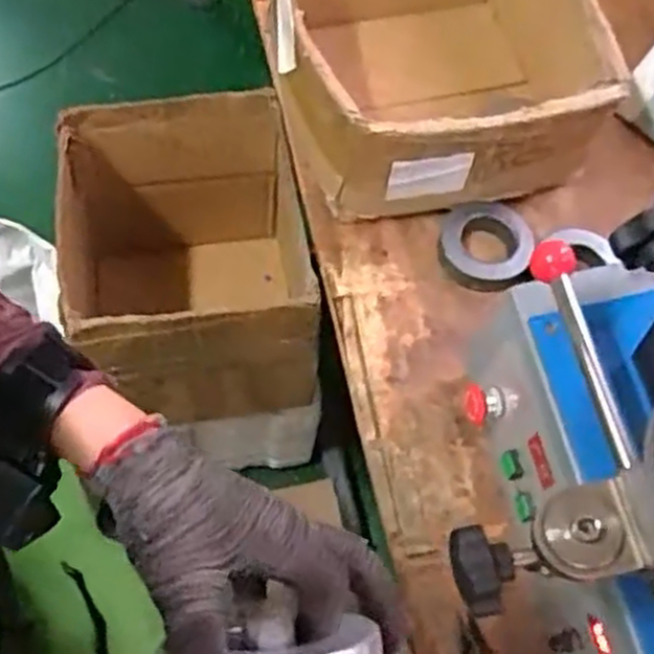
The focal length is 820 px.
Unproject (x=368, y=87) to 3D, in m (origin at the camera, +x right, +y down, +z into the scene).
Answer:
(0.052, -0.302, 1.057)

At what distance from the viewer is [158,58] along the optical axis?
1849 mm

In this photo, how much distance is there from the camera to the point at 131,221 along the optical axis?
4.041ft

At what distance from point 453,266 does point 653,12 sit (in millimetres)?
487

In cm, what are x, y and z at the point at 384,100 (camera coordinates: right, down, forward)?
(7.2, -28.6, 106.0)

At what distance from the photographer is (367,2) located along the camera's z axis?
3.644 feet

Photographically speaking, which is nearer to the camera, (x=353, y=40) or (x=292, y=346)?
(x=292, y=346)

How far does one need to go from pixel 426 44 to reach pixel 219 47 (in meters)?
0.943

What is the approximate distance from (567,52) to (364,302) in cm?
37.9

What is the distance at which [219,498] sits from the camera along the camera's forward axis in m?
0.367

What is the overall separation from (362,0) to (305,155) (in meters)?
0.271

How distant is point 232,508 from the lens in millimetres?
368

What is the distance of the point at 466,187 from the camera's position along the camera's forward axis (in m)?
0.937

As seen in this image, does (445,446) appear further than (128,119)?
No

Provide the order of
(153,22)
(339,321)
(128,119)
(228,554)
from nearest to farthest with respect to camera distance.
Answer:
(228,554) → (339,321) → (128,119) → (153,22)

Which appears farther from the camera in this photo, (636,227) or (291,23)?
(291,23)

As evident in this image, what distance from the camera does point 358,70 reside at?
107.3 cm

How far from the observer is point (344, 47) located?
109.5 centimetres

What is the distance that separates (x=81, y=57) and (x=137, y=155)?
0.862m

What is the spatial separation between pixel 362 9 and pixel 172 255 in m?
0.443

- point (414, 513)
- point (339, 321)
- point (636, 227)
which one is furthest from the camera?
point (339, 321)

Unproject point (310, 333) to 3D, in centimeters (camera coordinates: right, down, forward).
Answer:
(-2.0, 0.8, 97.6)

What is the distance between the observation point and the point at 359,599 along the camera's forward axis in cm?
41.2
